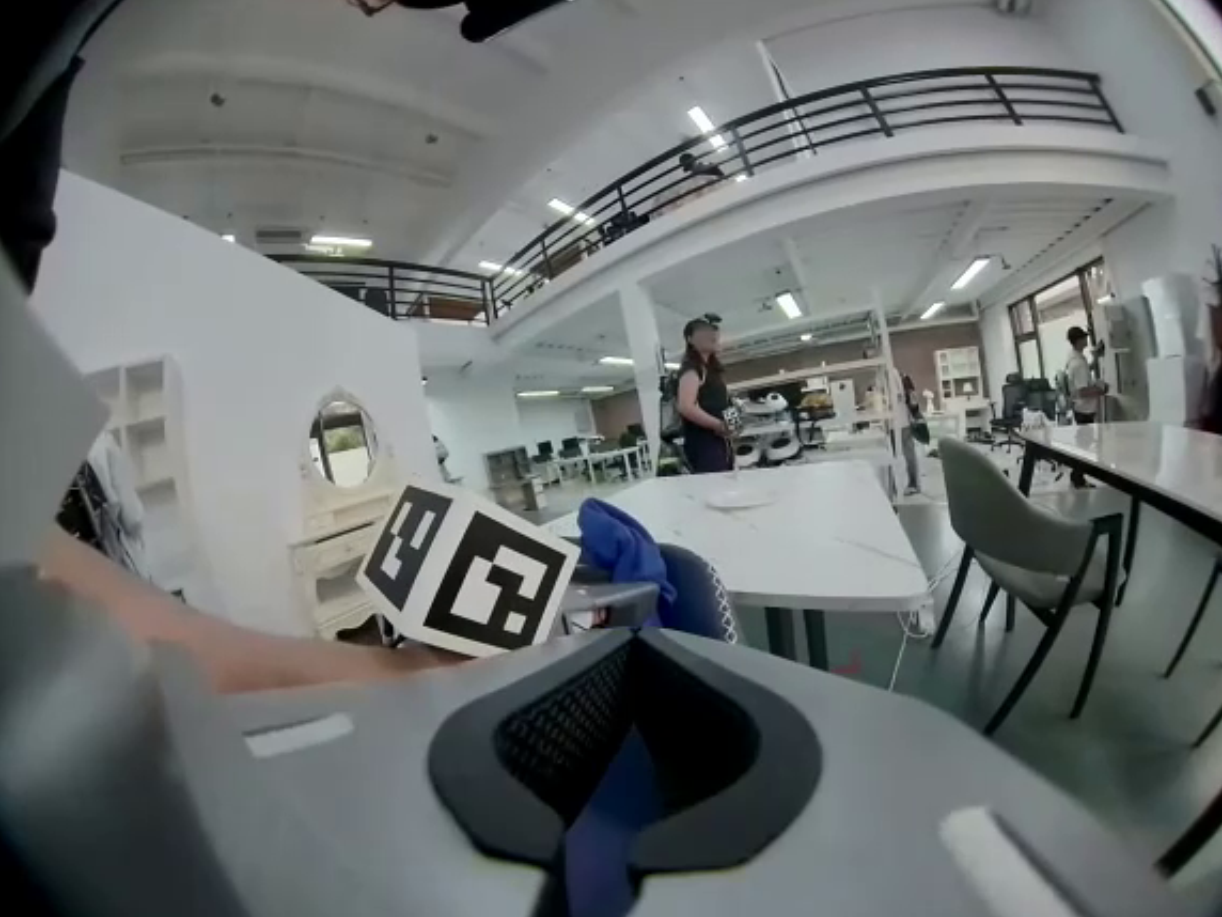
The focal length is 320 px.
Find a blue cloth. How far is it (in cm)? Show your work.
Location: (616, 544)
Edges: (579, 508), (672, 603)
Size in the image = √((672 − 579)² + (603 − 508)²) = 133 px
Actual size ≈ 11.6 cm
Distance = focal length × actual size / size in the image = 320 × 11.6 / 133 = 27.9 cm
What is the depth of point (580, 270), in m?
3.058
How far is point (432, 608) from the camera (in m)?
0.114
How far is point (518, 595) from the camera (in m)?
0.140
